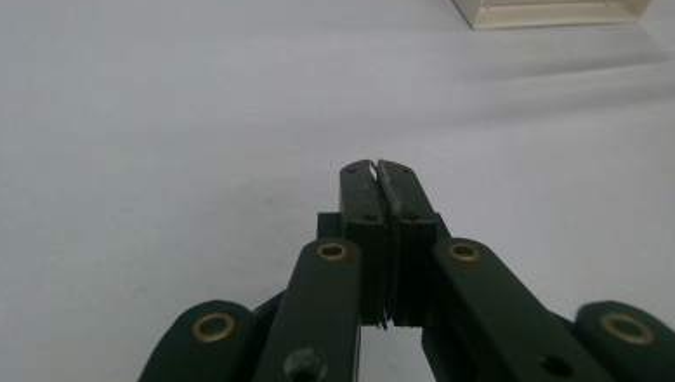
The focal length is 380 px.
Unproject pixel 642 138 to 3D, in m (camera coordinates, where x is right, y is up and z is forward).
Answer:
(0.162, 0.028, 0.200)

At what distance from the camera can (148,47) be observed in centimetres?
17.5

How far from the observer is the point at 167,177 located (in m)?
0.14

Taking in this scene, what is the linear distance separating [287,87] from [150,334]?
4.58 inches

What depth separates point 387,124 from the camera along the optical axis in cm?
17.4

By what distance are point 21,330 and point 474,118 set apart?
0.19 m

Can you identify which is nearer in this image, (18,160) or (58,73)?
(18,160)

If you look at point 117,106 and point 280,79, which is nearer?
point 117,106

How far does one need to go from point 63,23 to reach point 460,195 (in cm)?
20.0

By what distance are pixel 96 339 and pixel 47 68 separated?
122 millimetres

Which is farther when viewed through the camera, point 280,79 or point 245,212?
point 280,79

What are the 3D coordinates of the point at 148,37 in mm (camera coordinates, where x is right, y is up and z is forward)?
(-92, 74, 179)

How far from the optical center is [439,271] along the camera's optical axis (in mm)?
71

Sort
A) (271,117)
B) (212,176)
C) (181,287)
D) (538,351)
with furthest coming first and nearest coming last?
(271,117)
(212,176)
(181,287)
(538,351)

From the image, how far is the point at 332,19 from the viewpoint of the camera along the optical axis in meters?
0.21

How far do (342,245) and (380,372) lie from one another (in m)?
0.06

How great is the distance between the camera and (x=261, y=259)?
130mm

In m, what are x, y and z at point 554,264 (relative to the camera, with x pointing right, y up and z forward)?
(0.086, -0.029, 0.149)

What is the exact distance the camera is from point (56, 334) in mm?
108

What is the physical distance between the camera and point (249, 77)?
17.5 centimetres

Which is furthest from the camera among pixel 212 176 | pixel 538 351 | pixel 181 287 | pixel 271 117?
pixel 271 117

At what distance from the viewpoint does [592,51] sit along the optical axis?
236mm

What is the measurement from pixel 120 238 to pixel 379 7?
7.36 inches
